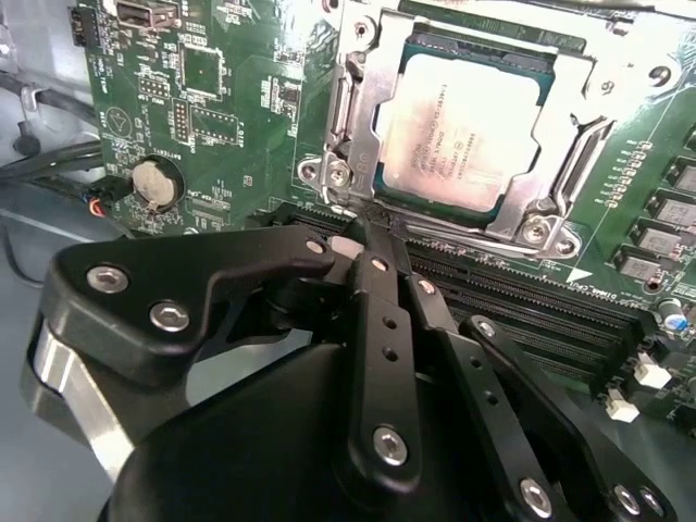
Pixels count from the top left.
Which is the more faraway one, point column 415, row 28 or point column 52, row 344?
point column 415, row 28

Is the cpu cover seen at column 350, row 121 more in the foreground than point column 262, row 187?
Yes.

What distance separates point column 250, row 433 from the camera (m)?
0.062

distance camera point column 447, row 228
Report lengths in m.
0.153

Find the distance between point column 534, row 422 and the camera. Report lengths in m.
0.097

